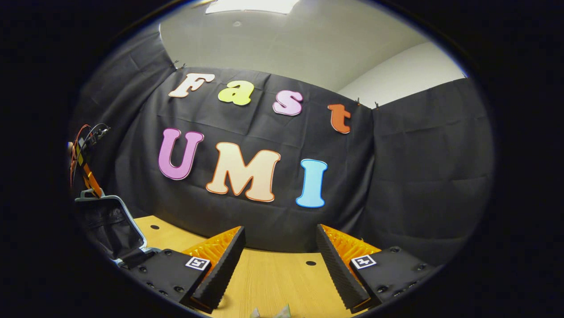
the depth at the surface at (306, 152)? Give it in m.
0.832 m
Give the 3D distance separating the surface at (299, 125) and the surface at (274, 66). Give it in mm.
2148 mm
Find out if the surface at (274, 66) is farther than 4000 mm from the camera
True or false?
false
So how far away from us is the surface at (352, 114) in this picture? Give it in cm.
103.8 cm
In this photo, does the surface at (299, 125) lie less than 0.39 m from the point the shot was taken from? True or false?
false
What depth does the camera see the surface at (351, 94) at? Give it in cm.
197.3 cm
